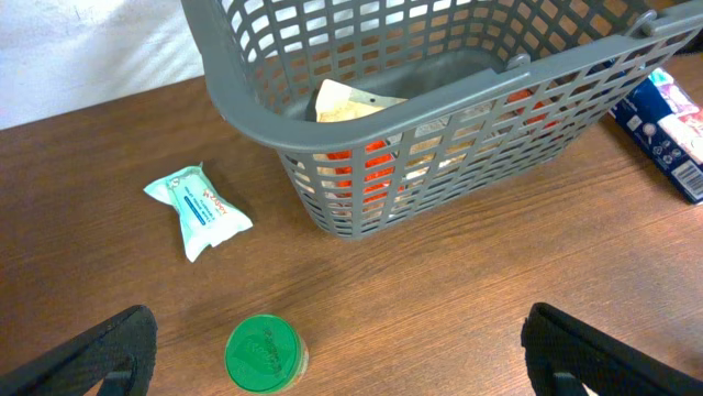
From the camera's view, which side of the green-lidded jar, right or left, is farther from the gripper?
=> left
To push the basket at (511, 70) off the nearer of the photo's left and right edges, which side of it do I poke, right or left?
=> left
